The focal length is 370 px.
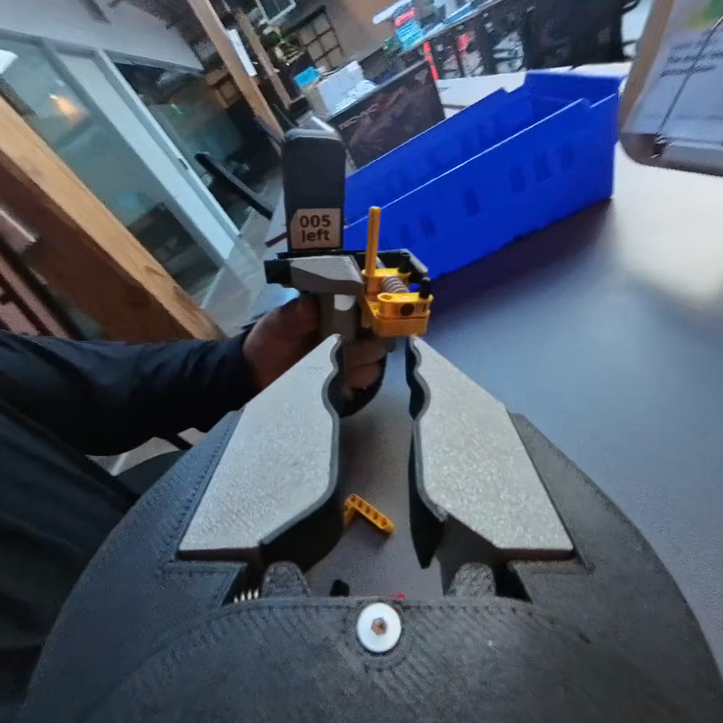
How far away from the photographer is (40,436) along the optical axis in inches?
13.50

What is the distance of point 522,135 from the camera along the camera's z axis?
1.062 ft

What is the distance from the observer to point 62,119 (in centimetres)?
359.5

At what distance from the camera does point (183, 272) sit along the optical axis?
180.02 inches

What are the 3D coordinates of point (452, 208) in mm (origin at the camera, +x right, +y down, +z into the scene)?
(92, -150, 364)

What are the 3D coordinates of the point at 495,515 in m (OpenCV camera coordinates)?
(0.026, 0.029, 0.067)

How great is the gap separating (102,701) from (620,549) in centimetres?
7.7

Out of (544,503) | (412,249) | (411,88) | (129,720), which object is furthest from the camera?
(411,88)

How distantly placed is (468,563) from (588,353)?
9.27 inches

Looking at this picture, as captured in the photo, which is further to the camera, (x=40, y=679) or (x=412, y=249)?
(x=412, y=249)

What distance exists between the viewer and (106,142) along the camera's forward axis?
393.8 cm

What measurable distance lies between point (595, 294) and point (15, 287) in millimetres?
975

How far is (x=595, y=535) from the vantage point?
0.063 m

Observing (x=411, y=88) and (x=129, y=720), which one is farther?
(x=411, y=88)

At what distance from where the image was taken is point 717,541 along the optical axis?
149 mm

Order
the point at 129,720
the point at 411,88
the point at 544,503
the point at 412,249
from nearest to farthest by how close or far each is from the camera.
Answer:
the point at 129,720
the point at 544,503
the point at 412,249
the point at 411,88

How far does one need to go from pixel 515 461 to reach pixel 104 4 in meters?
6.706

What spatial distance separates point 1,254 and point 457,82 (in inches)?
54.09

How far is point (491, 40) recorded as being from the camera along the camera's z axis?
3.832 metres

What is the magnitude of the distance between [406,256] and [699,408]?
17.8 cm

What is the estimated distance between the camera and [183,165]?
4672 mm

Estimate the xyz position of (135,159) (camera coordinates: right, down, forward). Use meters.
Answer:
(-2.334, -2.110, 4.064)
